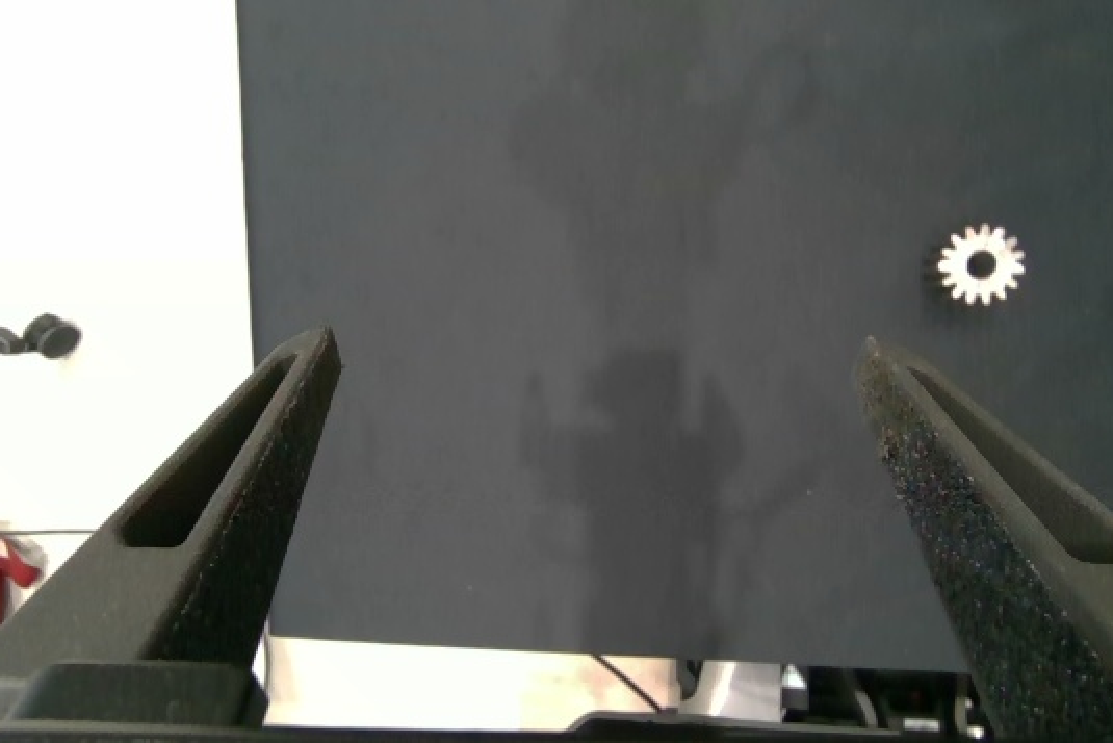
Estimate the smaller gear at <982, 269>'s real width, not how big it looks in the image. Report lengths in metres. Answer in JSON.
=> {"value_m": 0.041}
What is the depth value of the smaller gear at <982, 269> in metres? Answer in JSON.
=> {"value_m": 0.363}
